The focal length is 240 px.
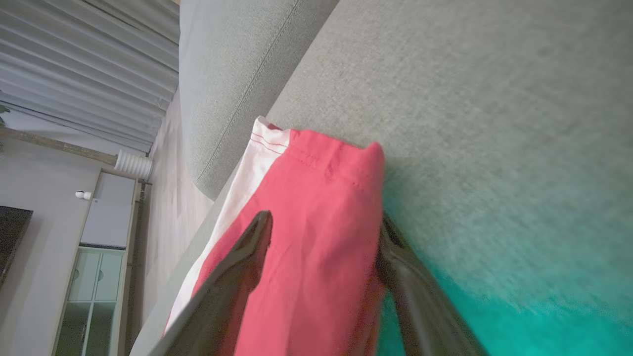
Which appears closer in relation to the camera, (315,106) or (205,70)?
(315,106)

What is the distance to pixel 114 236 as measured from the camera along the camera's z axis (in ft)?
6.693

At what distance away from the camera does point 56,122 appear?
112.49 inches

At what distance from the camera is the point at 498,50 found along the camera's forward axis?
78mm

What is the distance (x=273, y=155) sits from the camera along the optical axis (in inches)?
5.82

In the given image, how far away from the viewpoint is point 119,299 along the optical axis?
176.4 centimetres

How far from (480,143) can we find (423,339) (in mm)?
60

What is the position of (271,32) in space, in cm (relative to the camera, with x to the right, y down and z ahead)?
(-6.5, -23.4, 34.1)

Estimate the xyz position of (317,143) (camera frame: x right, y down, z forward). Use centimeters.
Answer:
(0.0, -2.7, 12.1)

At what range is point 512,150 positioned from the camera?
6.8 centimetres

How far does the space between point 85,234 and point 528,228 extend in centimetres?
267.2

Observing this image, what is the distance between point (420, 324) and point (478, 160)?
5.1 cm

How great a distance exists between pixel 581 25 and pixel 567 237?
6.0 centimetres

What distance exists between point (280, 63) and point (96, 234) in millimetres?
2430

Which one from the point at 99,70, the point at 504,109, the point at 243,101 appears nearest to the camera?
the point at 504,109

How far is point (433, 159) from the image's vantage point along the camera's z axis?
8.4cm

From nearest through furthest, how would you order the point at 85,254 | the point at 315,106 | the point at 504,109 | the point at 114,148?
1. the point at 504,109
2. the point at 315,106
3. the point at 85,254
4. the point at 114,148

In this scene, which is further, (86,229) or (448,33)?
(86,229)

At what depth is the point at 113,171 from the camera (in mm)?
2513

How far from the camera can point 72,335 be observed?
4.973 feet

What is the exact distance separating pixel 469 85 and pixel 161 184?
2746 millimetres

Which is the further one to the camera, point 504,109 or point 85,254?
point 85,254

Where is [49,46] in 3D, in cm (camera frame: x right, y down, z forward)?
(-283.6, -161.2, 238.2)
